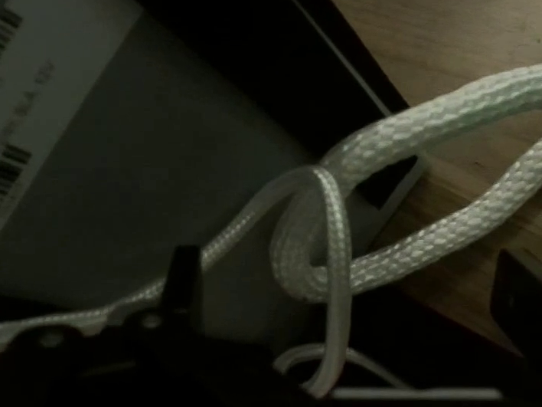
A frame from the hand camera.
How distant is the spot at (95, 259) from the spot at (464, 388) in centimetres? Reply in plain English.
In the real scene, the spot at (464, 388) and the spot at (95, 259) are separated by 14.3 cm, point to point.

Which of the two, the spot at (2, 88) or the spot at (366, 7), is further from the camera? Reply in plain English.
As for the spot at (2, 88) and the spot at (366, 7), the farther away is the spot at (366, 7).

The spot at (464, 388) farther than the spot at (95, 259) by in centimetres? Reply in plain English.
In this image, the spot at (464, 388) is behind the spot at (95, 259) by roughly 5.6 cm.

